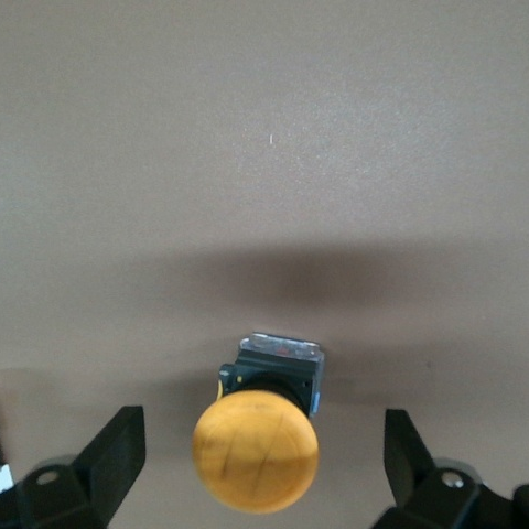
Relative to the gripper, how far over to the left or right is the yellow button?
Left: 0.2 cm.
Guess how far the yellow button is from the lens.
12.7 cm.
